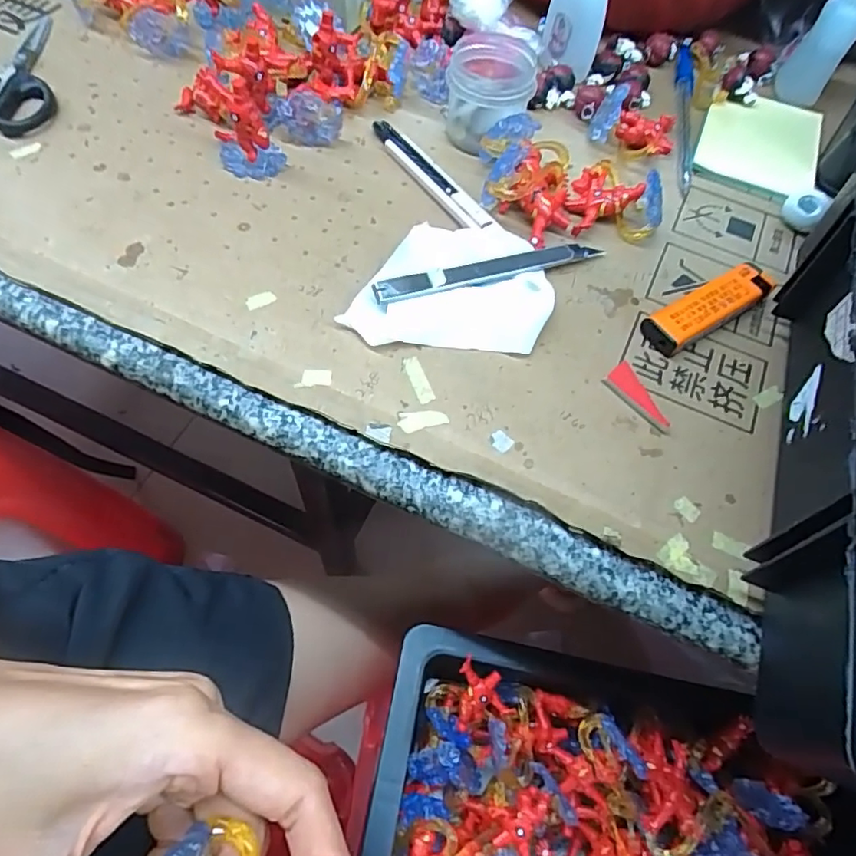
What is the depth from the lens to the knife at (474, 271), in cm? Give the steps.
Opposite edges: (373, 294), (598, 250)
True span across the view ≈ 12.3 cm
Span in pixels = √((598 - 373)² + (294 - 250)²) = 229 px
Focal length ≈ 570 px
Distance = focal length × true span / span in pixels = 570 × 12.3 / 229 = 30.6 cm
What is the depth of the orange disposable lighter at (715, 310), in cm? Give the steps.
Opposite edges: (648, 343), (763, 273)
True span across the view ≈ 7.3 cm
Span in pixels = √((763 - 648)² + (343 - 273)²) = 135 px
Distance = focal length × true span / span in pixels = 570 × 7.3 / 135 = 30.8 cm
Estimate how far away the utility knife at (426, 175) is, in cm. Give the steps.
Opposite edges: (372, 122), (484, 228)
True span across the view ≈ 9.3 cm
Span in pixels = √((484 - 372)² + (228 - 122)²) = 154 px
Distance = focal length × true span / span in pixels = 570 × 9.3 / 154 = 34.4 cm
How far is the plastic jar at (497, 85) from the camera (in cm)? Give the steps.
Opposite edges: (477, 32), (477, 155)
True span across the view ≈ 7.6 cm
Span in pixels = 155 - 32 = 123 px
Distance = focal length × true span / span in pixels = 570 × 7.6 / 123 = 35.2 cm
